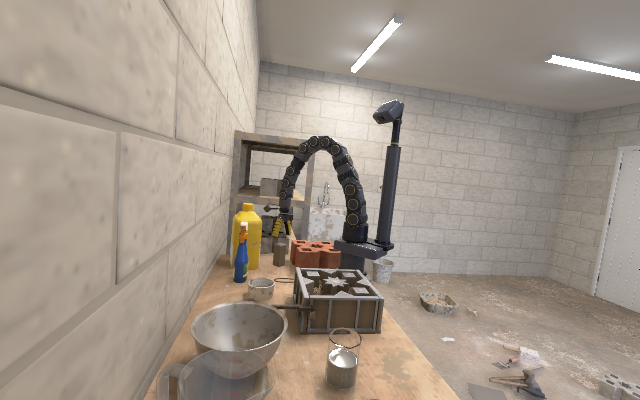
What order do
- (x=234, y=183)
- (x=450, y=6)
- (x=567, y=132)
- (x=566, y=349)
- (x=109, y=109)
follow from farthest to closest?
(x=567, y=132) → (x=566, y=349) → (x=450, y=6) → (x=234, y=183) → (x=109, y=109)

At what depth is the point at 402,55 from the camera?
9.615ft

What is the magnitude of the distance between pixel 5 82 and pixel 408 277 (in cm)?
416.6

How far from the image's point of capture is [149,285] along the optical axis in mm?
522

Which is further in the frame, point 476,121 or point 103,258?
point 476,121

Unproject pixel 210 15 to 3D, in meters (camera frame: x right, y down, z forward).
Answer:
(-0.313, -0.528, 0.812)

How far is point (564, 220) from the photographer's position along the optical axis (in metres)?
4.389

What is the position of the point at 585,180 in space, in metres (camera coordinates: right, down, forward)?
(3.876, -0.285, 4.145)

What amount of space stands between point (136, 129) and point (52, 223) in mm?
203

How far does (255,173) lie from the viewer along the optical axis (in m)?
3.597

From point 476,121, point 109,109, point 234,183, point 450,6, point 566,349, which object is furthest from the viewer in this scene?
point 476,121

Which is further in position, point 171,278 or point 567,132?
point 567,132

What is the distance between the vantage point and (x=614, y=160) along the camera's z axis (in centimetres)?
381.7

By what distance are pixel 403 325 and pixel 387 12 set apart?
2.654 m

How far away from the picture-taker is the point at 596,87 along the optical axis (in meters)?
3.261

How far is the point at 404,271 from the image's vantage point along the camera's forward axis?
13.558 feet

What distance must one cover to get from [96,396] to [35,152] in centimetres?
32.8

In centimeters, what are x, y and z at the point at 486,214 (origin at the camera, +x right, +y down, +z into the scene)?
(250.7, 21.8, 427.4)

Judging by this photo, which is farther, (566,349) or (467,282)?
(467,282)

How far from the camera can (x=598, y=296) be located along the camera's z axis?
12.709 feet

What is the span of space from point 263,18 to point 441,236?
11.644ft

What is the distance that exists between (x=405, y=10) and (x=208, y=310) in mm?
2436

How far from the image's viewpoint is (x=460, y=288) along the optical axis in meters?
3.710
